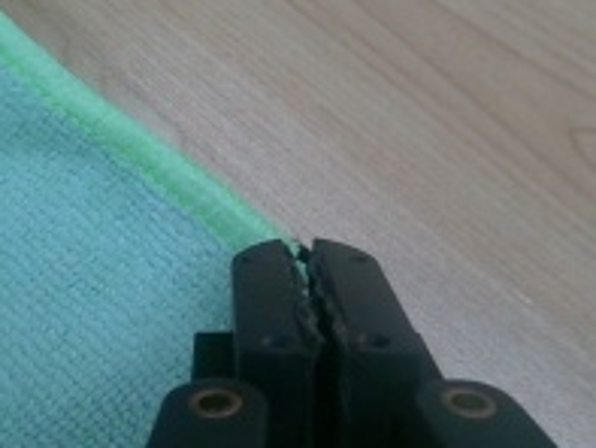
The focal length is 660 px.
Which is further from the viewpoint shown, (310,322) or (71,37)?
(71,37)

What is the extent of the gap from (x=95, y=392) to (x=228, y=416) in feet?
0.11

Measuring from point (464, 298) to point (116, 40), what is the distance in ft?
0.28

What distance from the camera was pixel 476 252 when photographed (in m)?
0.12

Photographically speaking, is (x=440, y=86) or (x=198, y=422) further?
(x=440, y=86)

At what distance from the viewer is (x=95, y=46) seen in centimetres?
13.7

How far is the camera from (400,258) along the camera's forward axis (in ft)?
0.39

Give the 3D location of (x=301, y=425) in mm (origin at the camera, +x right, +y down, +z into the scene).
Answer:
(0, 23, 75)

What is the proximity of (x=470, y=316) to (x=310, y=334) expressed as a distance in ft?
0.15

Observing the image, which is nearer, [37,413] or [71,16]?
[37,413]

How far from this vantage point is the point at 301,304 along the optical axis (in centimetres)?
8.7

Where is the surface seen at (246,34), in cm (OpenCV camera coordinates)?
(-1.1, -3.9, 13.8)

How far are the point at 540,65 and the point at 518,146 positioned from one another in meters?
0.02

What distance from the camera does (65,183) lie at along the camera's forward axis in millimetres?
104

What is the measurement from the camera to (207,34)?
0.14 metres

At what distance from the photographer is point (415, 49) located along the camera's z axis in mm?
137

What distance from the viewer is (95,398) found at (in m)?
0.09

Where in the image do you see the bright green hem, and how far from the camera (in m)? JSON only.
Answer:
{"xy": [101, 128], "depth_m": 0.109}
